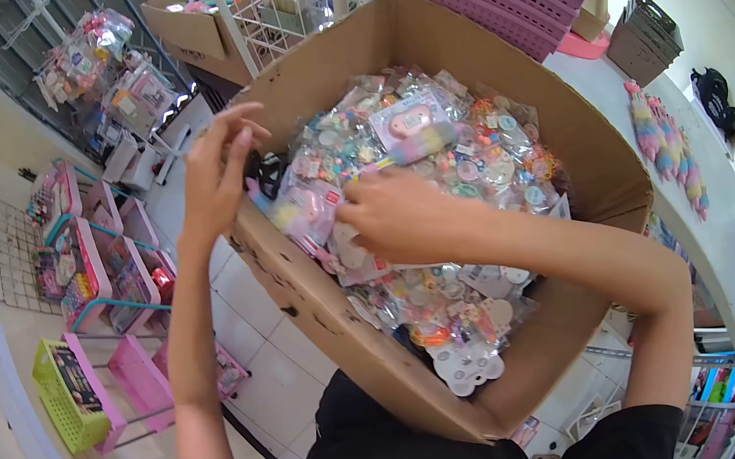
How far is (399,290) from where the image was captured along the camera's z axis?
350 millimetres

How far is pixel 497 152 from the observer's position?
12.79 inches

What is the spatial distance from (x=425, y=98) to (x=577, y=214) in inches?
10.59

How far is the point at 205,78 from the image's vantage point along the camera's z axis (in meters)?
0.945

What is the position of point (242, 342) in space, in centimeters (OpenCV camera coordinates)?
(-56.9, 52.1, 121.7)

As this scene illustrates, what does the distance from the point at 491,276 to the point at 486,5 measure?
31.1 cm

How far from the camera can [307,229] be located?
1.130 ft

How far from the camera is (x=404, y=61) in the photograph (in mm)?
401

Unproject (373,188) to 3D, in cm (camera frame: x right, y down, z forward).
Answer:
(0.4, -3.1, 22.5)

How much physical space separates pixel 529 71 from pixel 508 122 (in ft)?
0.248

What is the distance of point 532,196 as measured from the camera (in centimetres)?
31.4

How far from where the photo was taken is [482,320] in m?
0.319

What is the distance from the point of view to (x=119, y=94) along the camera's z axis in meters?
0.764

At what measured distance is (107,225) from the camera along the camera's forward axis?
3.163 feet

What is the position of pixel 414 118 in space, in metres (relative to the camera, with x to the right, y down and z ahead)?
(0.059, -0.135, 0.344)
